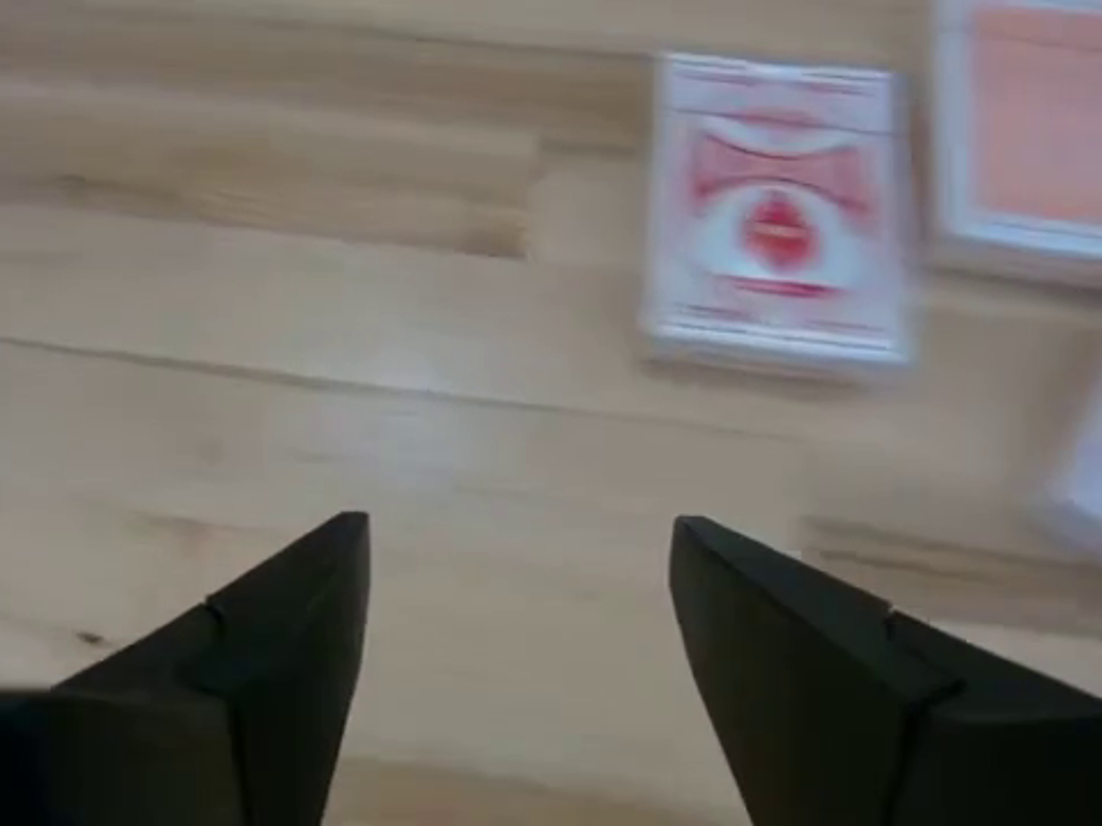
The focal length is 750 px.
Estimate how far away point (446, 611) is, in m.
0.192
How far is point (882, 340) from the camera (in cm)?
19.1
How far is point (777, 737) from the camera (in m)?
0.077
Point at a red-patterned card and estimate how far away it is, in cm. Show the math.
Position in the image: (781, 193)
Opposite edges: (653, 208), (910, 223)
Apparent size = √((910 − 653)² + (223 − 208)²) = 257 px
Actual size ≈ 7.0 cm
Depth = focal length × actual size ÷ apparent size = 750 × 7.0 ÷ 257 = 20.4 cm
